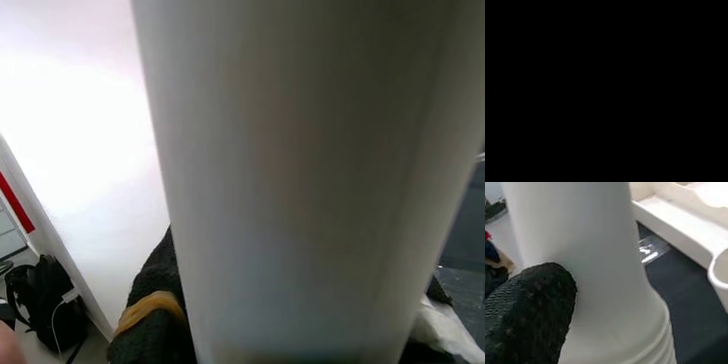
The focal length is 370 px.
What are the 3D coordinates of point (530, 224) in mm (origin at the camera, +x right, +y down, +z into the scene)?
(-22, -14, 110)

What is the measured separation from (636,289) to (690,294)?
176mm

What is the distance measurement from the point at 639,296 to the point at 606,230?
0.027 meters

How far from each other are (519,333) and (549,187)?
0.145 ft

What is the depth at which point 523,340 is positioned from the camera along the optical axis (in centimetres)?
7.6

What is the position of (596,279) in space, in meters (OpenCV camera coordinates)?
(-0.003, 0.002, 0.109)

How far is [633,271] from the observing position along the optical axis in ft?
0.388

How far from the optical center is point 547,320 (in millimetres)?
86

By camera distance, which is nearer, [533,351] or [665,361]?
[533,351]

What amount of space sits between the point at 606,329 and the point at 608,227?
3.3cm

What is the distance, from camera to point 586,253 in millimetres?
105

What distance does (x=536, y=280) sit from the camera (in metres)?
0.088

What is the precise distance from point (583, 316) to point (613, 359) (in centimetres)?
1.7

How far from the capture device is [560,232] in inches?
4.18

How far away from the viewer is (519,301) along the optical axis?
0.079 m

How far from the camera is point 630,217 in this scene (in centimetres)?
11.4

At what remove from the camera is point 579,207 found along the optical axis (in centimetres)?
10.4

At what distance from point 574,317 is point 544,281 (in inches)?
1.23

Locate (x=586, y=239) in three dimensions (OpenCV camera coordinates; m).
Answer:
(-0.005, -0.009, 0.105)
